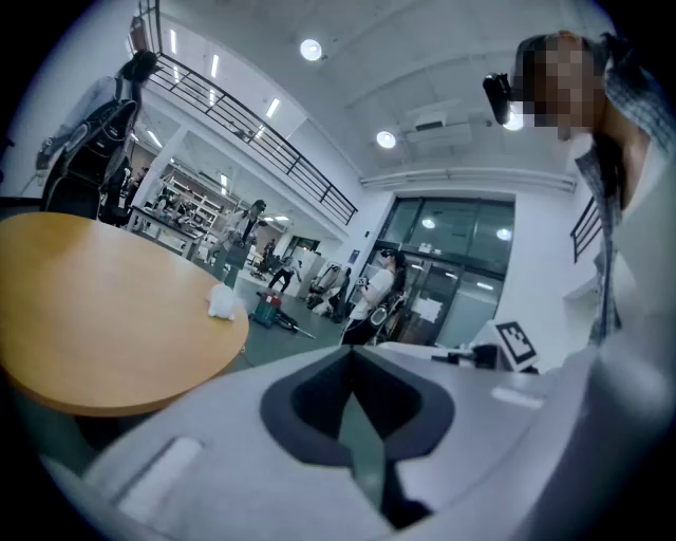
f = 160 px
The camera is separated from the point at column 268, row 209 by 5.08 metres.
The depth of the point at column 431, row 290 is 3.19 metres.
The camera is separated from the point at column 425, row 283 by 3.32 metres.
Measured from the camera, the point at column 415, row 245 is 3.84 metres away.
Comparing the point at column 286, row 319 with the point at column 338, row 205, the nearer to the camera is the point at column 286, row 319.
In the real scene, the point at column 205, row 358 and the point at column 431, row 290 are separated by 3.70 metres, point to point.
